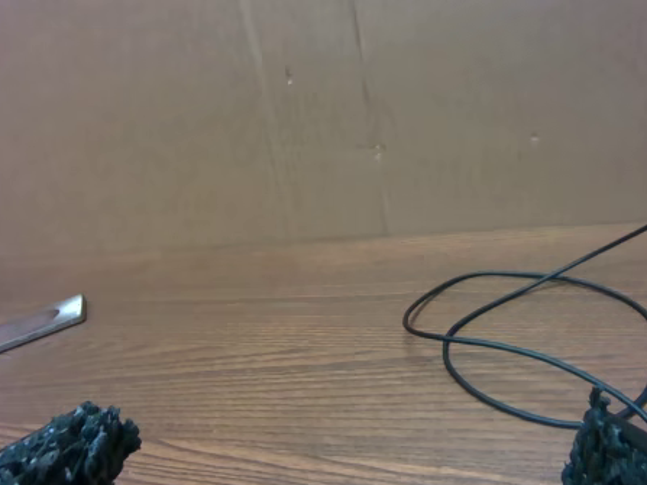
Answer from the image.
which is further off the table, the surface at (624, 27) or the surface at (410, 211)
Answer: the surface at (624, 27)
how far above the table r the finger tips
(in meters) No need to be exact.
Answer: 0.19 m
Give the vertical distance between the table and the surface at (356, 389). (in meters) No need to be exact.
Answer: 0.00 m
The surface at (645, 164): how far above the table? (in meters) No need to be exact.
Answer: 0.07 m
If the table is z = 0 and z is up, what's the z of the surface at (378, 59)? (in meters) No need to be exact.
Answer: 0.23 m
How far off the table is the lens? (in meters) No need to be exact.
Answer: 0.26 m
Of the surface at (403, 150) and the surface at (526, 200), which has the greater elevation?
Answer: the surface at (403, 150)
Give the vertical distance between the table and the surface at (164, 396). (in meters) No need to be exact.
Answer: 0.00 m
